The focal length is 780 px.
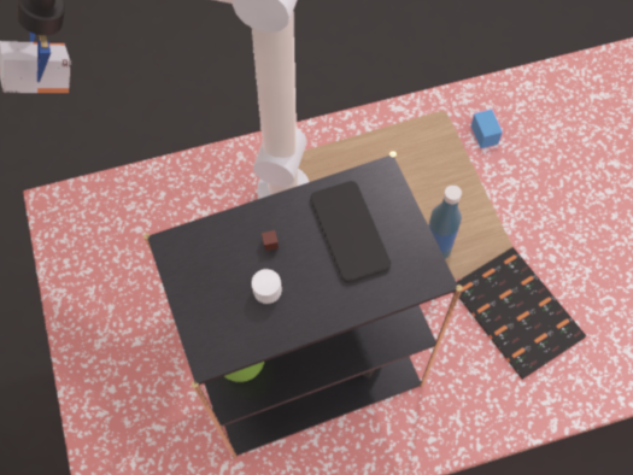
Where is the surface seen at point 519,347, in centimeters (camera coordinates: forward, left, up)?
(152.7, -40.0, -21.8)

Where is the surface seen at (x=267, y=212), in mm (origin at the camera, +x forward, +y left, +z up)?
(1138, 72, 35)

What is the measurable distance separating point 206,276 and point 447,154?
2.708ft

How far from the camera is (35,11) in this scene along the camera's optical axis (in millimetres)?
1372

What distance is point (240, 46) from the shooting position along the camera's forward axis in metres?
2.752

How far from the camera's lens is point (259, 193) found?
5.473 feet

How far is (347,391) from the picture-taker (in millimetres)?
1493

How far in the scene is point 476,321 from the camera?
5.131 ft

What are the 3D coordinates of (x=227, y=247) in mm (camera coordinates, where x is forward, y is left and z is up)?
(1113, 127, -15)

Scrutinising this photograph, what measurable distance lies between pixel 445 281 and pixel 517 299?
54.4cm

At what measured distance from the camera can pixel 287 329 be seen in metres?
1.055

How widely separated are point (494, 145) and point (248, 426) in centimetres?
82.4

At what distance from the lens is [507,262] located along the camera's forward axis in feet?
5.290

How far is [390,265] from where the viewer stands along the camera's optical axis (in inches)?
42.87

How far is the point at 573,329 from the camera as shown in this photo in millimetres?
1543
